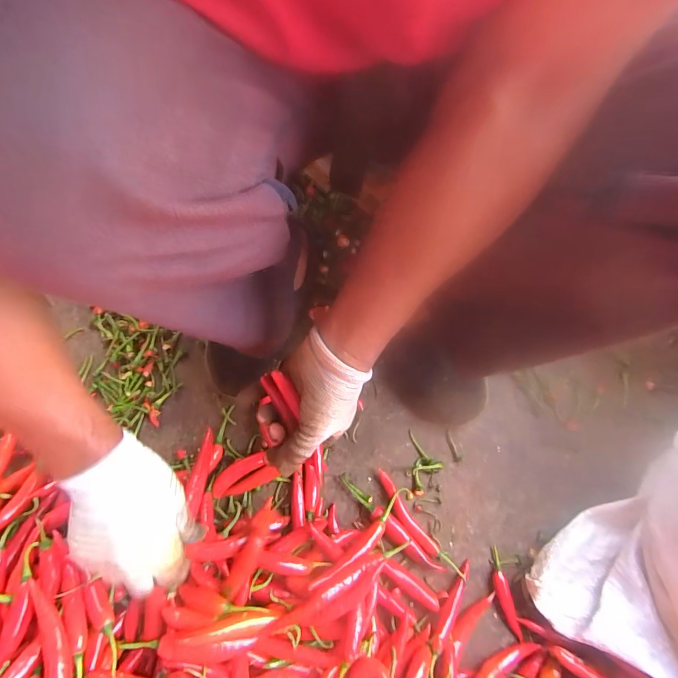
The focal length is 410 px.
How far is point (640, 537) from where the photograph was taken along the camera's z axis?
17.52 inches

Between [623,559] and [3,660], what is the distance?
0.62 meters

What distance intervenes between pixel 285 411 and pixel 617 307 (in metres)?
0.29

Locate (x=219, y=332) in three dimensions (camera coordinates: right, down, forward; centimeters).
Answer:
(-10.4, -0.6, 35.3)

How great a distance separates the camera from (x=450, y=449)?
20.75 inches

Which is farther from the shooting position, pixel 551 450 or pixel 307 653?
pixel 551 450

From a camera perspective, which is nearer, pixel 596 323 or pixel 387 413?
pixel 596 323

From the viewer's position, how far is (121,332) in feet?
1.80

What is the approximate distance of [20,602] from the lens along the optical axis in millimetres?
379

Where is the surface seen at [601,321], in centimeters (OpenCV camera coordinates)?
(20.7, -1.4, 32.1)

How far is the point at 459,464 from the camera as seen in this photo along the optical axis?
52.2 centimetres

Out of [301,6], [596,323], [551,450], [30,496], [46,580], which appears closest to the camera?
[301,6]

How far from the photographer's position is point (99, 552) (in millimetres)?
330

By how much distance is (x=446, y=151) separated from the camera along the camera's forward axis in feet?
0.83

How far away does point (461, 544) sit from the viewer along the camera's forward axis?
0.50 m

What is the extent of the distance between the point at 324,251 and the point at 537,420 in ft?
1.20

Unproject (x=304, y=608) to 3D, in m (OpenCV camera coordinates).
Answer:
(-0.035, 0.269, 0.404)

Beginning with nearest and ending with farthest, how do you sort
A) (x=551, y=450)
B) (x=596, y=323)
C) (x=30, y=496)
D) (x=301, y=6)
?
(x=301, y=6)
(x=596, y=323)
(x=30, y=496)
(x=551, y=450)

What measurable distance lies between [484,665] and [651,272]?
44.3 cm

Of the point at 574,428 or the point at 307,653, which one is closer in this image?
the point at 307,653

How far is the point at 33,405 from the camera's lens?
0.28m

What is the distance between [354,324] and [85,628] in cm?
37.9

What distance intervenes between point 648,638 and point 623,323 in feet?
1.10
